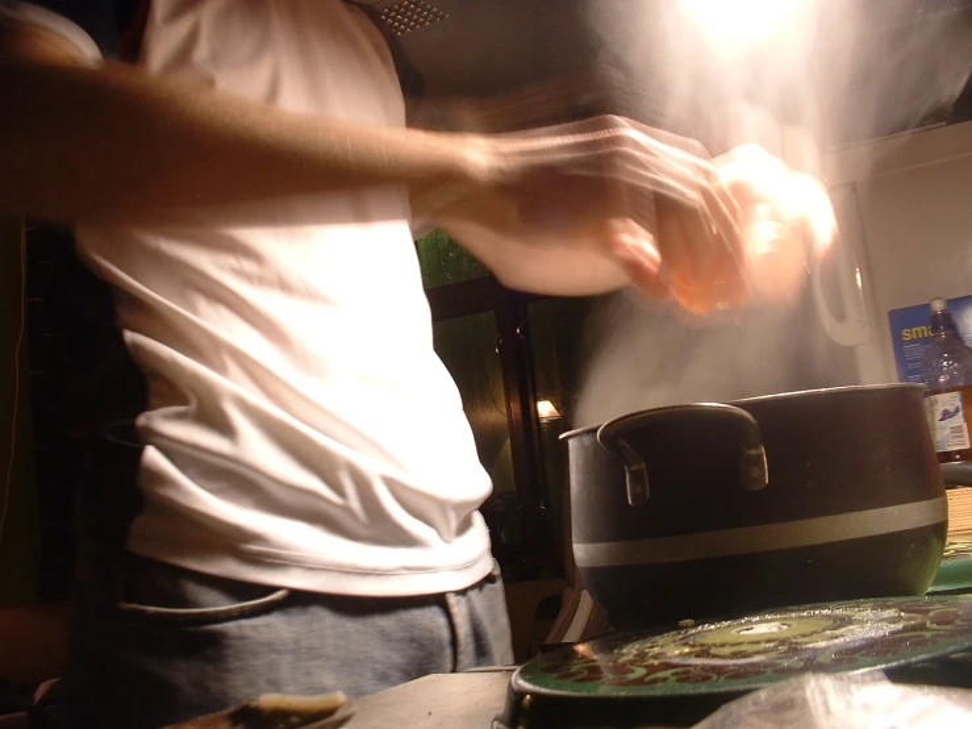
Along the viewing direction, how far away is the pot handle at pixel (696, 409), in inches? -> 29.6 in
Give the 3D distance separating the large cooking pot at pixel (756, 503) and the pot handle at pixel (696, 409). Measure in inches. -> 3.1 in
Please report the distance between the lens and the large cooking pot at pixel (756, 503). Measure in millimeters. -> 775 mm
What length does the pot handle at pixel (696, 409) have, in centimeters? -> 10.4 cm
